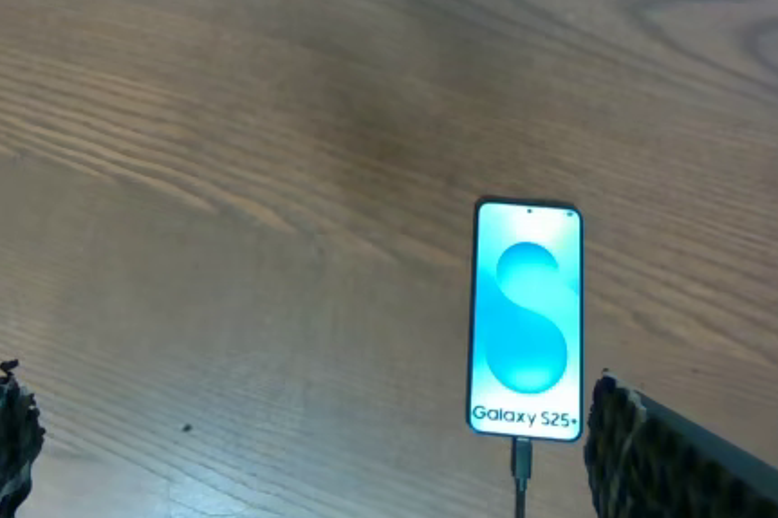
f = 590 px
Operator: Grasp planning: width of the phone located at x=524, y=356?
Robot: It's about 75 mm across.
